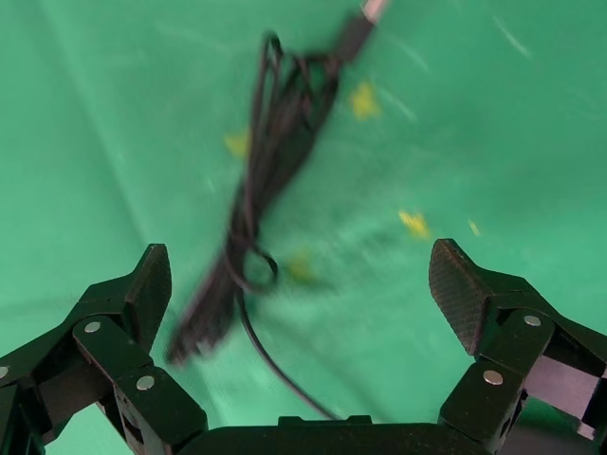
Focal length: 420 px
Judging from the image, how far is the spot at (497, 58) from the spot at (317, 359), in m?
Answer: 0.157m
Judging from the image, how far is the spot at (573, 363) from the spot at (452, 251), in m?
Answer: 0.048m
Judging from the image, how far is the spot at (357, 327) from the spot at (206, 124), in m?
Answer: 0.112m
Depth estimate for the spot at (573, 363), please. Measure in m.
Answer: 0.099m
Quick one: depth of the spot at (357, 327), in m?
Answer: 0.189m
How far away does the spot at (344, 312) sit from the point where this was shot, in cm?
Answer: 18.8cm
